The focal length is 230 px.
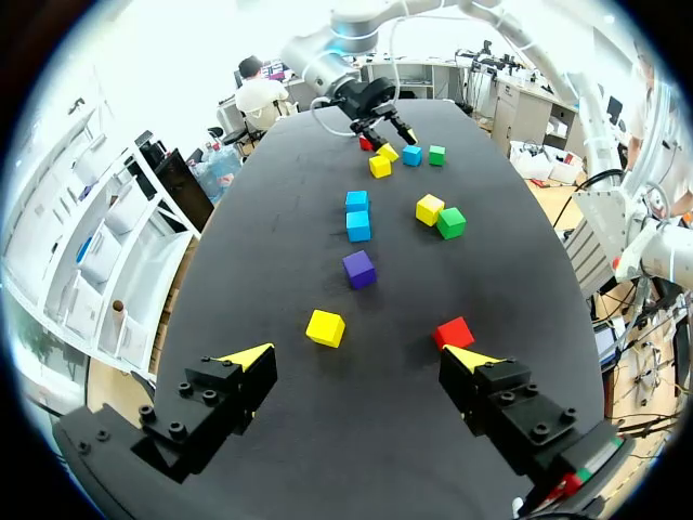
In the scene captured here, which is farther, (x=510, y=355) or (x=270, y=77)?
(x=270, y=77)

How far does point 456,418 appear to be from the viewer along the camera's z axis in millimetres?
181

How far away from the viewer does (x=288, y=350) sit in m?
0.249

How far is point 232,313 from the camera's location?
28.5cm

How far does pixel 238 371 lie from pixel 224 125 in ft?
10.447

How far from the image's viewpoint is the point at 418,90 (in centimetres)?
218.8

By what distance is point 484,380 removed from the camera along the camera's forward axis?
0.206 feet

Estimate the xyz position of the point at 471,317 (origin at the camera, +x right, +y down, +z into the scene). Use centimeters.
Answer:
(13.5, 6.3, 24.1)

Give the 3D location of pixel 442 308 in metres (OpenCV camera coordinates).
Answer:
(0.101, 0.051, 0.254)

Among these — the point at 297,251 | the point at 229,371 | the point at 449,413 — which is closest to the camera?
the point at 229,371

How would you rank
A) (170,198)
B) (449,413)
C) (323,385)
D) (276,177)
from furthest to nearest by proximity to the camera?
(170,198)
(276,177)
(323,385)
(449,413)

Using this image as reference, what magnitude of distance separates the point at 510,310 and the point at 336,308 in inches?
8.70

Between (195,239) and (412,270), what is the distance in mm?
1873

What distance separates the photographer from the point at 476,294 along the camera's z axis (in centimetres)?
25.6

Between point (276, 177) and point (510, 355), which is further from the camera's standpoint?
point (276, 177)

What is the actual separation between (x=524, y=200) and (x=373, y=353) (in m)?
0.382

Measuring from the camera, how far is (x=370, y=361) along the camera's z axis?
0.232 meters

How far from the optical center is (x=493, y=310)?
0.240 meters

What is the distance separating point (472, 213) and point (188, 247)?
6.376 feet

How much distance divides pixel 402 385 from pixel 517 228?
0.296m

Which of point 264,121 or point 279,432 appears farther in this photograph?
point 264,121

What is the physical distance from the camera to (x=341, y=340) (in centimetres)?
24.9

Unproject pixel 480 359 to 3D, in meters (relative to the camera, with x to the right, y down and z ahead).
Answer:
(0.053, 0.041, 0.082)
